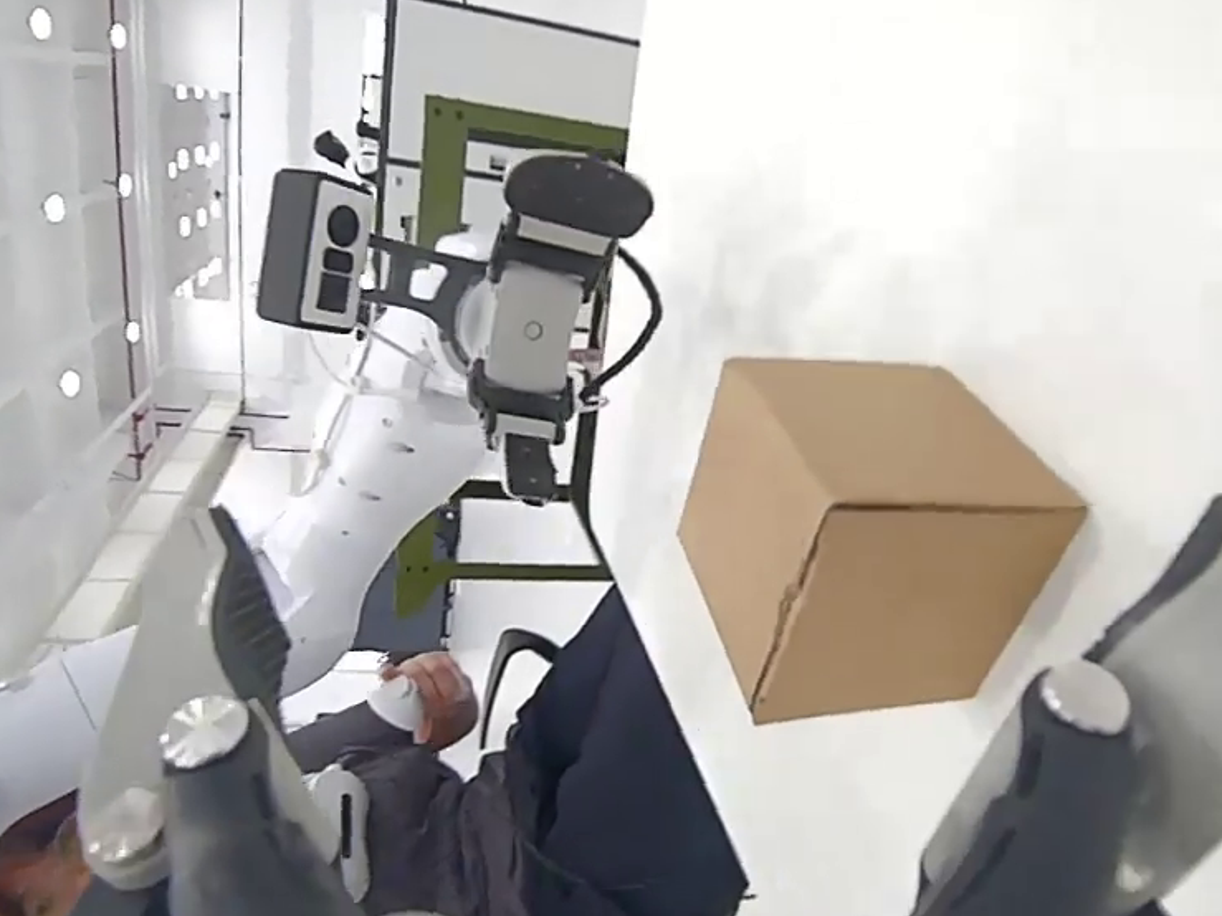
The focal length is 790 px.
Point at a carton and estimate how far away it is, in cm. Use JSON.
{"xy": [873, 529], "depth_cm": 20.3}
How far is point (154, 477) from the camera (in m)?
6.458
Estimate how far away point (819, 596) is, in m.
0.211
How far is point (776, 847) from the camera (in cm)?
40.0
